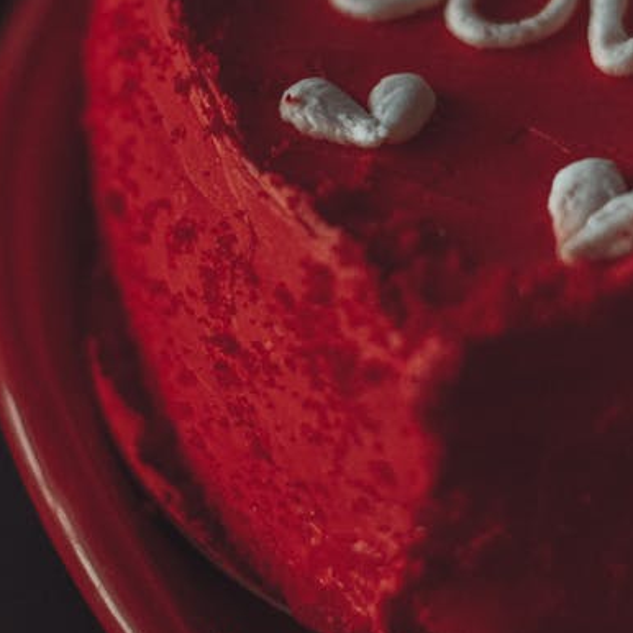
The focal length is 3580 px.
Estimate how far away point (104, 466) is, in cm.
37.7
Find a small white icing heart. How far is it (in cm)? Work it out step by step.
Location: (351, 117)
Opposite edges: (279, 112), (433, 109)
Size in pixels = √((433 - 279)² + (112 - 109)²) = 154 px
True size ≈ 1.6 cm
Distance from the camera = focal length · true size / size in pixels = 3580 · 1.6 / 154 = 37.2 cm
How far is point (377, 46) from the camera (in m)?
0.38
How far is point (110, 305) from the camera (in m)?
0.40
